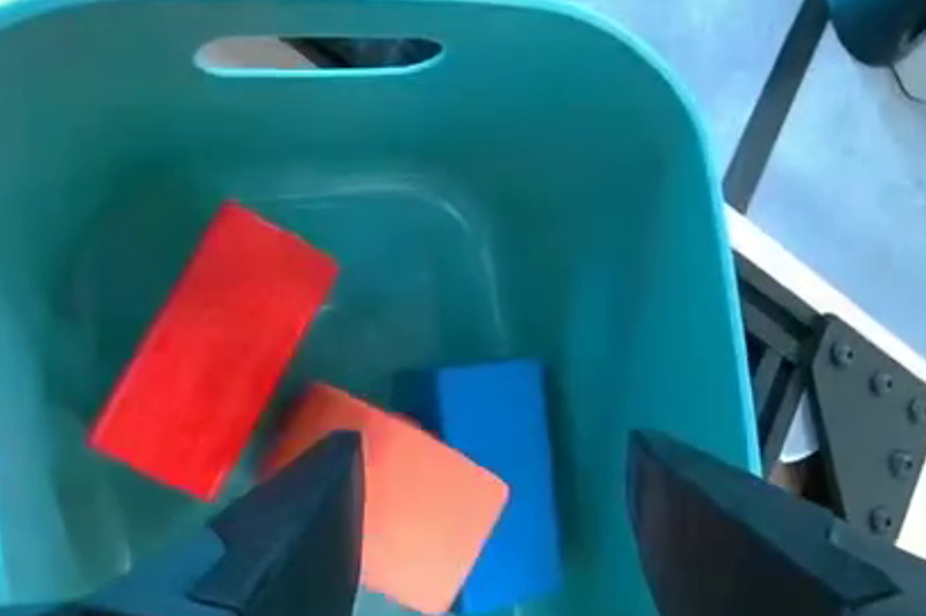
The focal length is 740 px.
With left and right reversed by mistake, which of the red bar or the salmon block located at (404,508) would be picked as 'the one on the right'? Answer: the red bar
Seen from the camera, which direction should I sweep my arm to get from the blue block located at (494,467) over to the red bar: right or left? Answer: left
